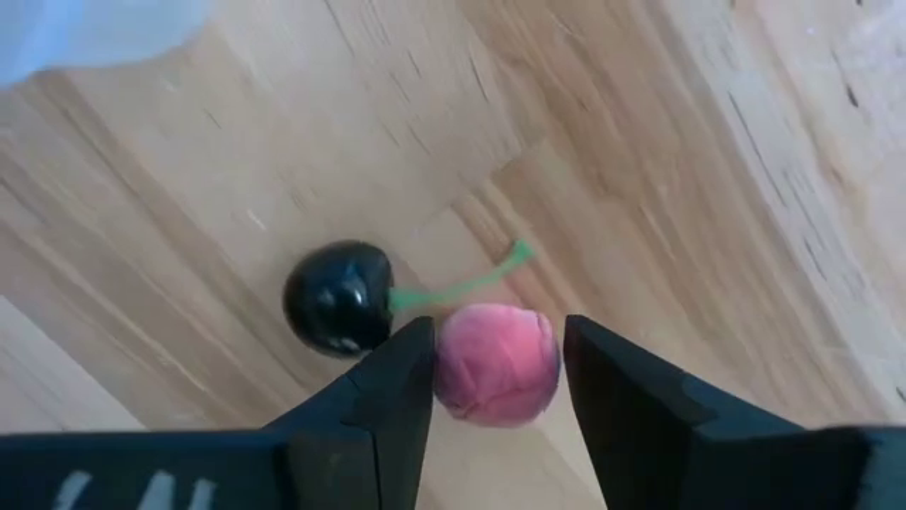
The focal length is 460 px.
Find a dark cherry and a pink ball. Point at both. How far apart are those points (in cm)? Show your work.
Dark cherry: pixel (341, 281), depth ≈ 9.7 cm
Pink ball: pixel (499, 349), depth ≈ 9.6 cm
Offset in the image plane ≈ 3.6 cm
Depth offset = 9.7 - 9.6 = 0.1 cm
Total distance = sqrt(offset in the image plane^2 + depth offset^2) = sqrt(3.6^2 + 0.1^2) = 3.6 cm
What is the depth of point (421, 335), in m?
0.09
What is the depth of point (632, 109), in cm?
10.0
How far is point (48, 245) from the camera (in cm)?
11.4
